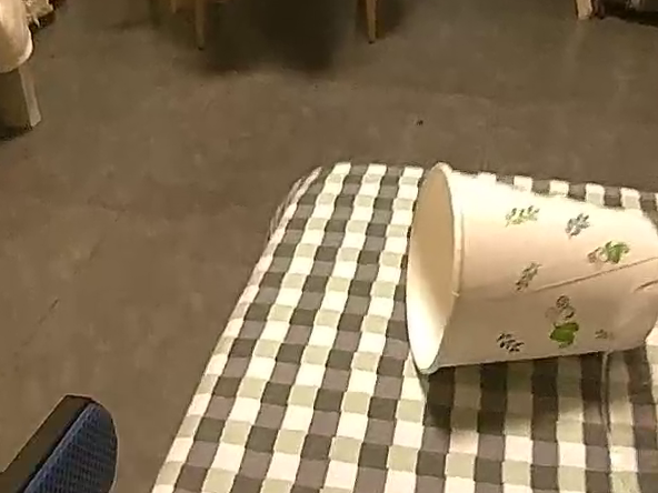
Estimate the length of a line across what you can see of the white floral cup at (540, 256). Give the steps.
Real span ≈ 5.7 cm
Opposite edges: (519, 361), (553, 194)
Apparent span = √((553 − 519)² + (361 − 194)²) = 170 px
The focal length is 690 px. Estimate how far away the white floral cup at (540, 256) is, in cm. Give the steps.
Depth = focal length × real span / apparent span = 690 × 5.7 / 170 = 23.1 cm
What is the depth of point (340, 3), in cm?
203.8
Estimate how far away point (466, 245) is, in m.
0.21
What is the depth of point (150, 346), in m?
0.91
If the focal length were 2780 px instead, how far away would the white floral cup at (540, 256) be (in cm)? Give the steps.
Depth = focal length × real span / apparent span = 2780 × 5.7 / 170 = 93.2 cm
